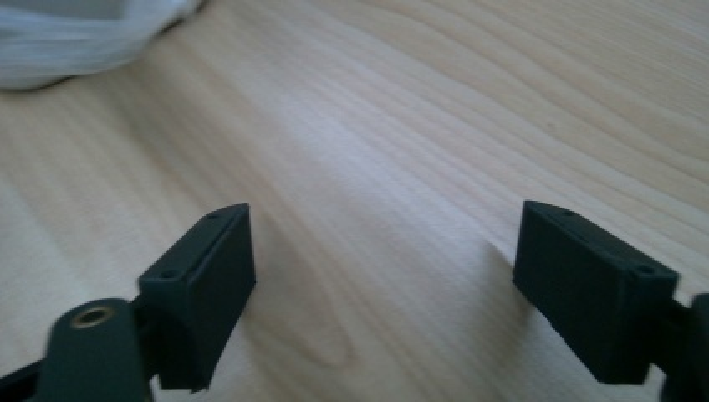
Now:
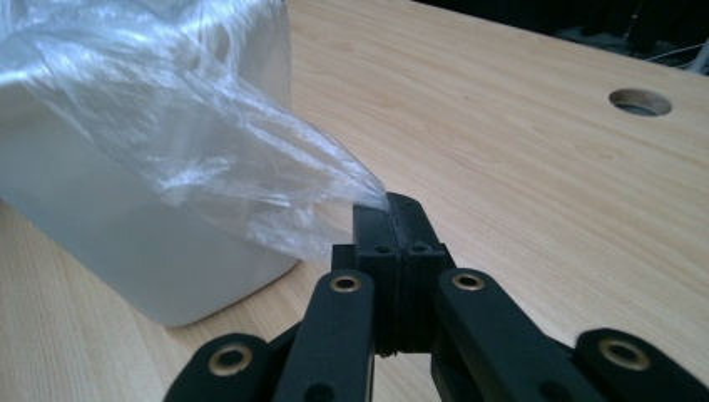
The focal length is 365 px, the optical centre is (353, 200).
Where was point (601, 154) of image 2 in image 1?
out of view
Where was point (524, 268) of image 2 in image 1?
[529, 0]
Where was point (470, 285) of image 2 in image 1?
on the gripper
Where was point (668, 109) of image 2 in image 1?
out of view
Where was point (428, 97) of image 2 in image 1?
out of view
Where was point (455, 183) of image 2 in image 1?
out of view
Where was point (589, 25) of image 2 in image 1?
out of view
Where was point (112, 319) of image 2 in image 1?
out of view
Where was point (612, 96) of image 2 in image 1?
out of view
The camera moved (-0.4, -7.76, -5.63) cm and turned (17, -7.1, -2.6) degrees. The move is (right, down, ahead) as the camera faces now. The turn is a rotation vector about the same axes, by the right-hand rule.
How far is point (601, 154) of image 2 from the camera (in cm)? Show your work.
Same point in image 1: out of view, so can't triangulate
Estimated depth ≈ 29.0 cm
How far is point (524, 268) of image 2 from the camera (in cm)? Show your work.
Same point in image 1: (529, 0)
Lens distortion: small
With the camera's turn undone = (529, 0) rotated by (-17, 7.1, 2.6) degrees = (572, 124)
Parallax in y = 124 - 268 = -144 px
Pixels from centre = 124 - 200 = -76 px
Depth = (focal length * move down - pixels from centre * move ahead) / parallax = (365 * (-7.76) - (-76) * (-5.63)) / (-144) = (-2832.4 - 427.88) / (-144) = -3260.28 / (-144) = 22.6 cm
